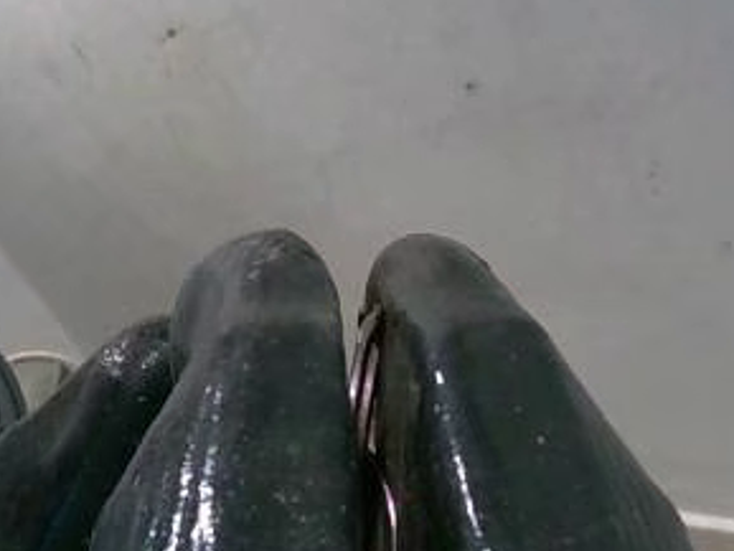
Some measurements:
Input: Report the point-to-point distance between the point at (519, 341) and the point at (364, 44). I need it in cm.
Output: 95.3 centimeters
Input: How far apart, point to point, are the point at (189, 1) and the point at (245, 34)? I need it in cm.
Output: 8.5 centimeters
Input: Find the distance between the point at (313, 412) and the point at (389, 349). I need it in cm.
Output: 1.6 centimeters
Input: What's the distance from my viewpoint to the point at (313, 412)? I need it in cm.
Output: 7.0 centimeters
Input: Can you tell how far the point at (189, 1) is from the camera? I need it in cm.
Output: 113.3 centimeters
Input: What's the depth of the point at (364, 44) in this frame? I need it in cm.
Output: 100.1 centimeters
